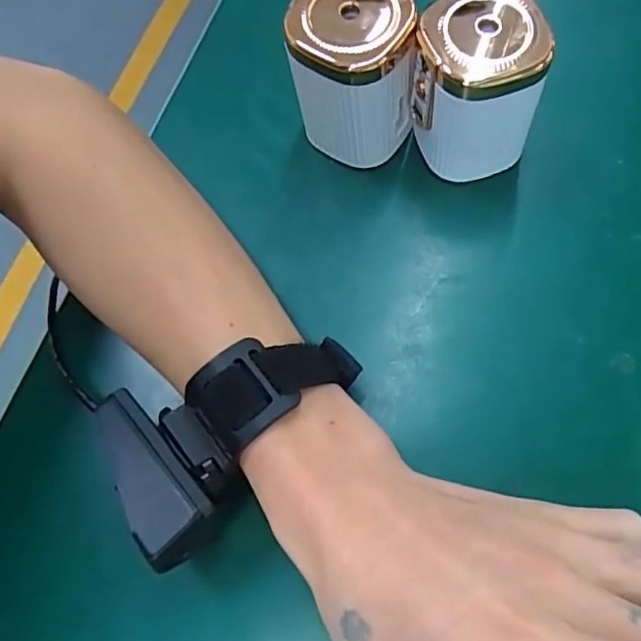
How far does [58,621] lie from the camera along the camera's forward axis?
254 millimetres

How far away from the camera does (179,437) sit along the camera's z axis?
0.232 metres

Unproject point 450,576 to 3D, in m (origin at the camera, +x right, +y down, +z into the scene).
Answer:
(0.041, 0.080, 0.173)

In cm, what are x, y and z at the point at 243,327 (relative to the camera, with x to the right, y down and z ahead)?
(-3.0, 0.3, 23.5)

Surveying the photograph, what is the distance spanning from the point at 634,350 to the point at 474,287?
3.19 inches

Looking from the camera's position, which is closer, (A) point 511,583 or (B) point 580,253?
(A) point 511,583

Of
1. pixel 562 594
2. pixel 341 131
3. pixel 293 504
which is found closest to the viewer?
pixel 562 594

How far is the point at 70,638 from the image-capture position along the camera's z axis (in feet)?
0.822

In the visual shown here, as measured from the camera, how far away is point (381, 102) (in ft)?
0.866

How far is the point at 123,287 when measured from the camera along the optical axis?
0.242 m

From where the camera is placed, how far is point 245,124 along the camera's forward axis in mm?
343

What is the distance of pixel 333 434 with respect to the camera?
222mm

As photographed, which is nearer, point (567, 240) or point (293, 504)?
point (293, 504)

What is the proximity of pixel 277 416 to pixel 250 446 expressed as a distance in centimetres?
1.5

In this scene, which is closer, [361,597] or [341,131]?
[361,597]

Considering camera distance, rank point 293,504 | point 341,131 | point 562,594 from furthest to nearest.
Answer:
point 341,131
point 293,504
point 562,594

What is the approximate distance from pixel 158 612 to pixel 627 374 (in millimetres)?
233

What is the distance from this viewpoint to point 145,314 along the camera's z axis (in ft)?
0.778

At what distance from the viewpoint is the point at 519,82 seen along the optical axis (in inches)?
9.23

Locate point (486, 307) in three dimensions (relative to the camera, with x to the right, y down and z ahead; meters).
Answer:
(0.083, -0.007, 0.273)

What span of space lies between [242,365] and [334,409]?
4.1 cm

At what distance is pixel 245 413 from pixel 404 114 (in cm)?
17.7

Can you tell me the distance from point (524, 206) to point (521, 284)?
0.044 metres
